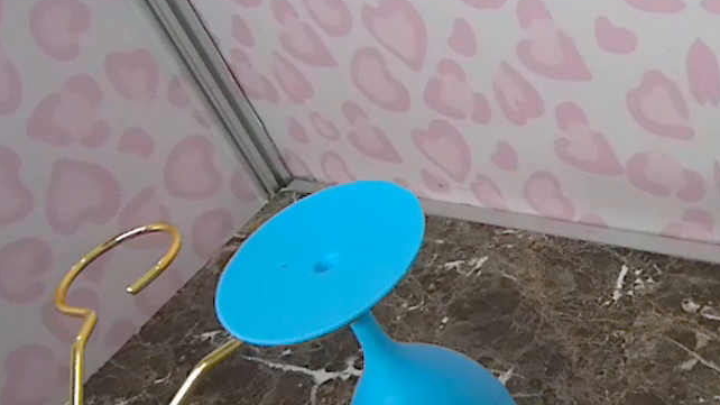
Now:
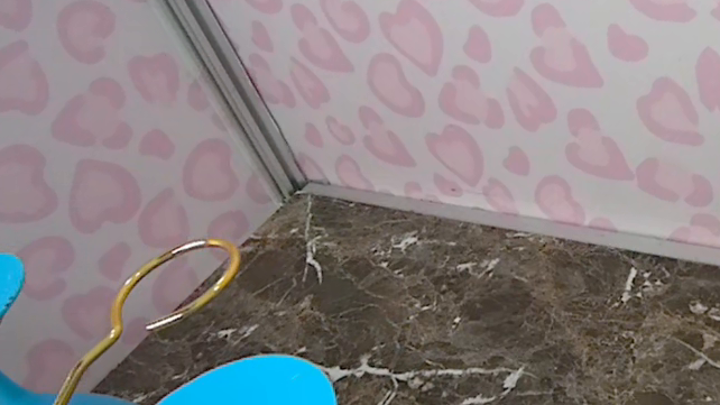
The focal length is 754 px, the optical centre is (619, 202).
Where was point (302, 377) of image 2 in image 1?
moved
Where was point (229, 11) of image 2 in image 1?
[208, 5]
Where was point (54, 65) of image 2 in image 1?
[27, 63]
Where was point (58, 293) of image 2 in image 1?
[37, 296]
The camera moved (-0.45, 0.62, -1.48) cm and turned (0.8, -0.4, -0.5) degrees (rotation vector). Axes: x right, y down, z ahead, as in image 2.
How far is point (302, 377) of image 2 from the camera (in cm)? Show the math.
In image 1: it moved, so can't triangulate
Depth ≈ 25.3 cm
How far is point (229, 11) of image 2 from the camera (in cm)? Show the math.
In image 1: (208, 5)
Lens distortion: small, but non-square pixels can throw off triangulation
Depth ≈ 82.6 cm
